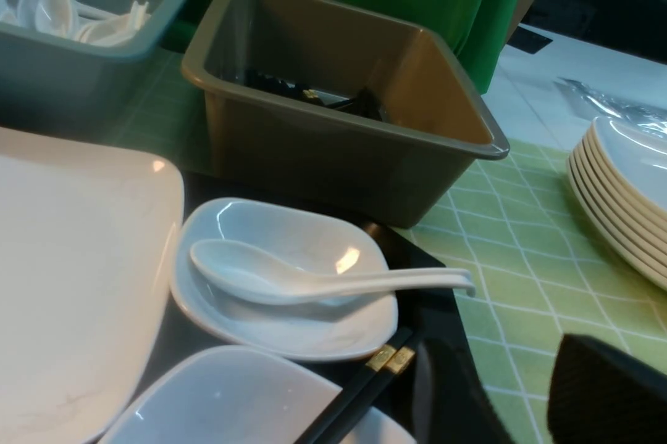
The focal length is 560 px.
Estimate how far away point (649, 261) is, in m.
0.440
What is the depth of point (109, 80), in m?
0.377
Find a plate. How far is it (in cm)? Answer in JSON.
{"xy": [39, 217], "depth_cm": 33.5}
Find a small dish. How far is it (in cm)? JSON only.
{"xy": [236, 396], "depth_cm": 25.2}
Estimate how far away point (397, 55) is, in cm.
59.4
